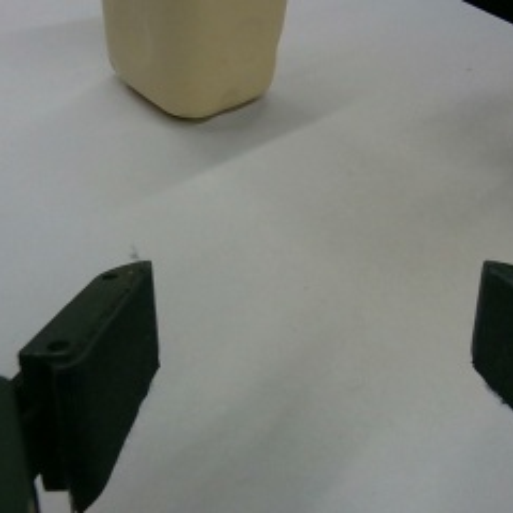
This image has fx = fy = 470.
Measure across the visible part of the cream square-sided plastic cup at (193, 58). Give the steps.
Actual size: about 9.7 cm
Endpoints: (110, 58), (274, 58)
Size in pixels = 274 - 110 = 164 px
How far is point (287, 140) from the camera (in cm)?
28.4
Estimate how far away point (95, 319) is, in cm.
7.5
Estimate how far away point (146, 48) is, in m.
0.245
